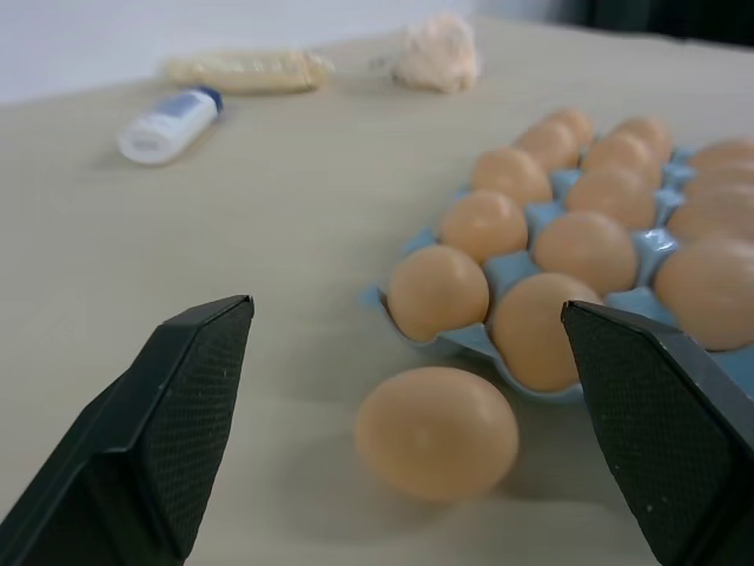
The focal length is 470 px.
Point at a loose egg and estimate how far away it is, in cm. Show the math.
Location: (436, 432)
Edges: (355, 434), (518, 434)
Apparent size = 518 − 355 = 163 px
Physical size ≈ 4.8 cm
Distance from the camera = focal length × physical size ÷ apparent size = 470 × 4.8 ÷ 163 = 13.8 cm
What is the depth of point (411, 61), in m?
0.51
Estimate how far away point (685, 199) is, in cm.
22.8
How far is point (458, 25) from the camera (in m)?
0.50
